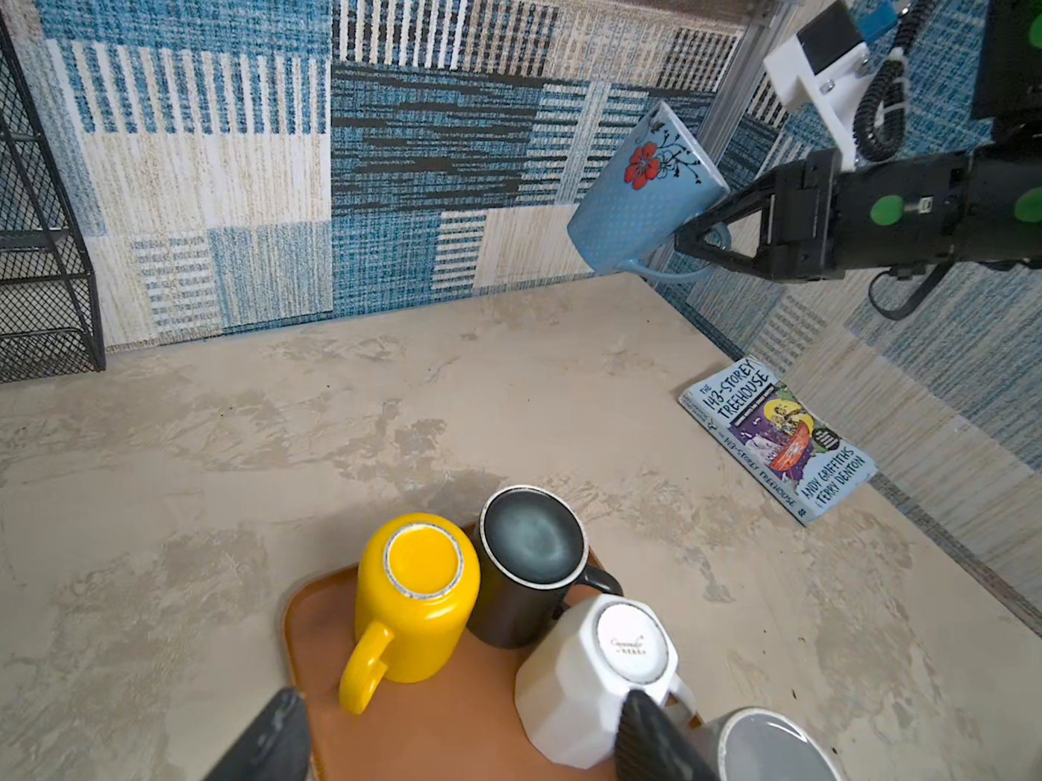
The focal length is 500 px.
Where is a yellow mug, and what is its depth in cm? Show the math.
Location: (418, 575)
Opposite edges: (402, 681), (428, 514)
Size in the image = sqrt((428 - 402)^2 + (681 - 514)^2) = 169 px
Actual size: about 11.4 cm
Depth = focal length * actual size / size in the image = 500 * 11.4 / 169 = 33.7 cm
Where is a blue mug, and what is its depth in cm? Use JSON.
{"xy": [661, 181], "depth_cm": 35.3}
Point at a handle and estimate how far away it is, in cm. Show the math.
Location: (363, 672)
Opposite edges: (344, 707), (388, 627)
Size in the image = sqrt((388 - 344)^2 + (707 - 627)^2) = 91 px
Actual size: about 5.3 cm
Depth = focal length * actual size / size in the image = 500 * 5.3 / 91 = 29.1 cm
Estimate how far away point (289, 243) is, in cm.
56.0
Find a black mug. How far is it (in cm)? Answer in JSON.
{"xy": [532, 545], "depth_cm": 34.9}
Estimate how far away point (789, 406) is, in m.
0.635
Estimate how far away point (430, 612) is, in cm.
30.4
